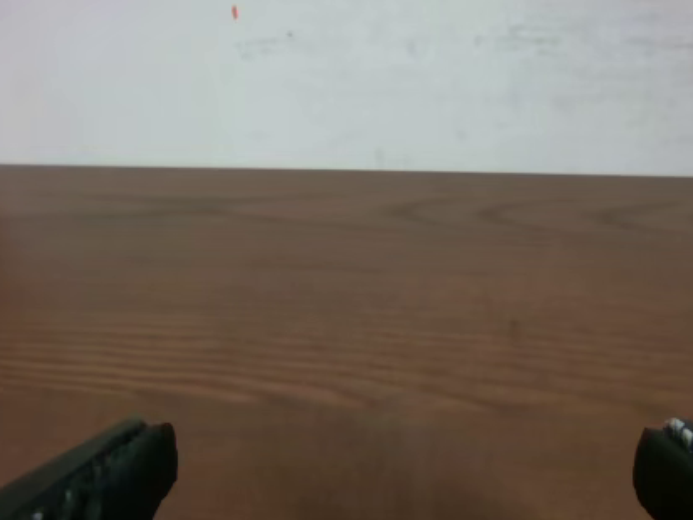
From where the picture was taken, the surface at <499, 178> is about 585mm away.
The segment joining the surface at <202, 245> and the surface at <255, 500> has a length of 268mm.
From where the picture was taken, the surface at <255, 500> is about 277mm away.
